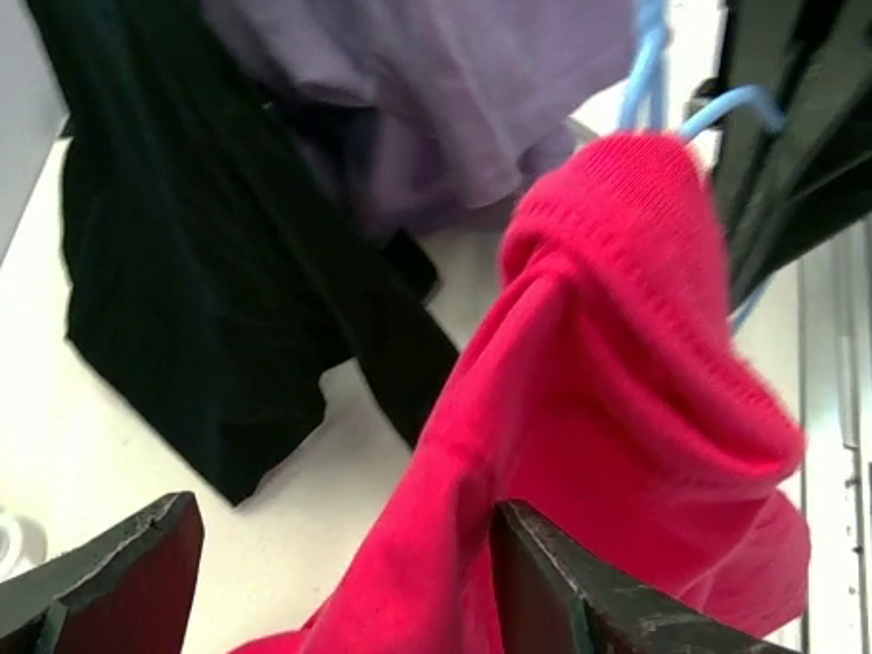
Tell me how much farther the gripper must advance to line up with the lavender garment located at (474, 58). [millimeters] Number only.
253
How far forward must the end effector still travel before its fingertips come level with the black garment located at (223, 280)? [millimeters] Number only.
222
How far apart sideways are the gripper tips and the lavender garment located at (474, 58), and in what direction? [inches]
2.0 to the right
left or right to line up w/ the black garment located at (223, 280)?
left
